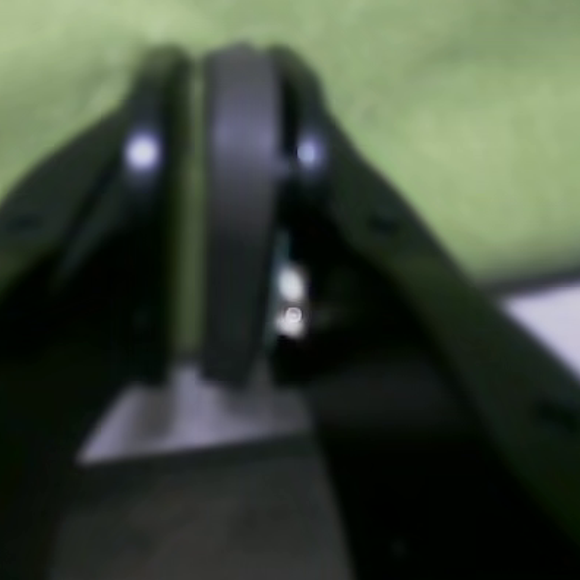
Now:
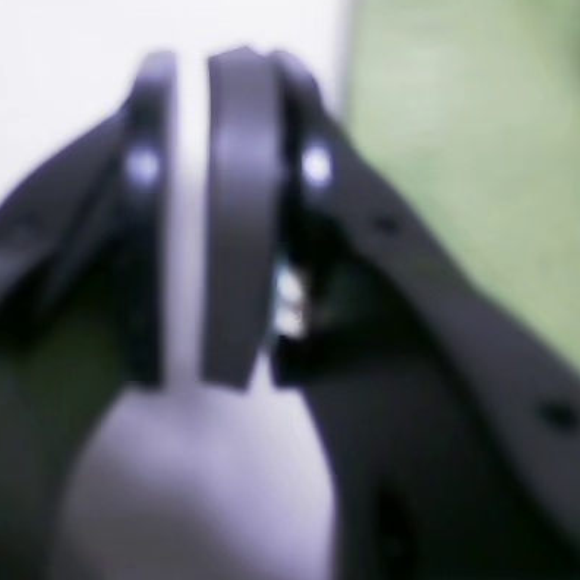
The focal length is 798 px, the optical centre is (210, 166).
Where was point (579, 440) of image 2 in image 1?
on the gripper
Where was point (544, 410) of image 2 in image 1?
on the gripper
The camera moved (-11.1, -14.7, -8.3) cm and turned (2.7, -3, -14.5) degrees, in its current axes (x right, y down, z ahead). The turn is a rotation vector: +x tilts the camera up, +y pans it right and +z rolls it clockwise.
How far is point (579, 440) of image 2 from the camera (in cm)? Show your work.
Match in image 1: it moves with the camera, so can't triangulate
Depth by eye ~ 6.2 cm
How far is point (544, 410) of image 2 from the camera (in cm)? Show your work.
Match in image 1: it moves with the camera, so can't triangulate
Depth by eye ~ 6.5 cm
